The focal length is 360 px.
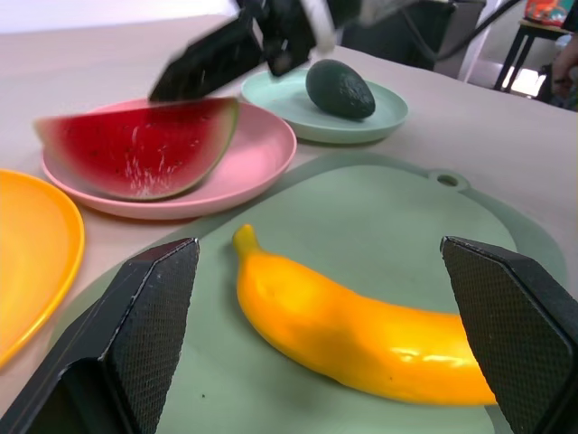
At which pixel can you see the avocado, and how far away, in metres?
[340, 88], 0.395 metres

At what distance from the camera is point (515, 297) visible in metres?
0.069

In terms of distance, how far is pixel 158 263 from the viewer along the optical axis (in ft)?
0.247

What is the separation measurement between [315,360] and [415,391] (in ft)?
0.141

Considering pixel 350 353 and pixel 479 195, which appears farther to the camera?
pixel 479 195

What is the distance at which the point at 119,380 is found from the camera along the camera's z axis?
0.059 metres

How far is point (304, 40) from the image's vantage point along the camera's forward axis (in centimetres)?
23.1

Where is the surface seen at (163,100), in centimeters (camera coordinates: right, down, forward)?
(-8.7, -8.2, 24.5)

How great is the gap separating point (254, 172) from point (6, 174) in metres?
0.176

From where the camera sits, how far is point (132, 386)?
0.062 meters

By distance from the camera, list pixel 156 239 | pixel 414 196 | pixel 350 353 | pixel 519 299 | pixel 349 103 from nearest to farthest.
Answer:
pixel 519 299, pixel 350 353, pixel 156 239, pixel 414 196, pixel 349 103

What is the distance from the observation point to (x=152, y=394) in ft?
0.224

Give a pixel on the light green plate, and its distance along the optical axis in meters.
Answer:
(379,113), 0.424 meters

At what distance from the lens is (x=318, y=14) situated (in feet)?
0.728

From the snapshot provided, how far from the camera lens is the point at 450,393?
144 mm

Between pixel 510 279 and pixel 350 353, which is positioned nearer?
pixel 510 279

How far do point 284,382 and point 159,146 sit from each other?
17.1cm

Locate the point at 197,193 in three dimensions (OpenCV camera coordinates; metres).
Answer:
(-0.069, -0.018, 0.268)

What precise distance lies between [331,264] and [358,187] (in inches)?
3.92
